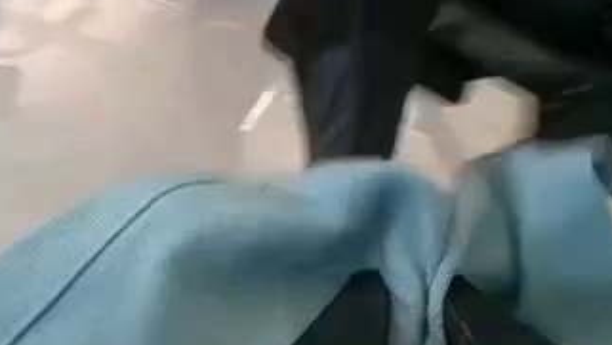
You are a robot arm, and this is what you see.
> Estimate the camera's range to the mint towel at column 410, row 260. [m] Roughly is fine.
0.10 m
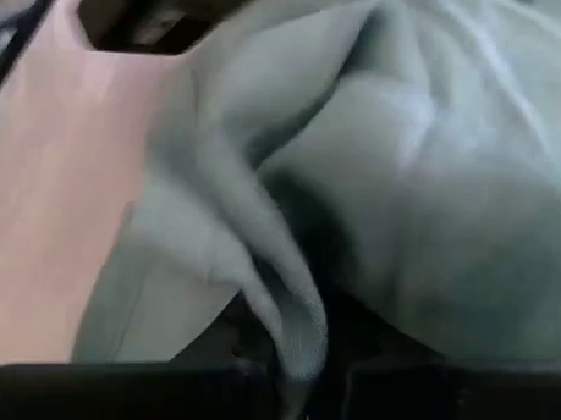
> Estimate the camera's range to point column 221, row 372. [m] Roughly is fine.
0.03 m
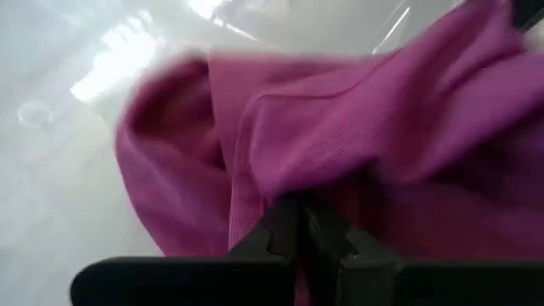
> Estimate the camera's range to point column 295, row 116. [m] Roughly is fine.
0.09 m
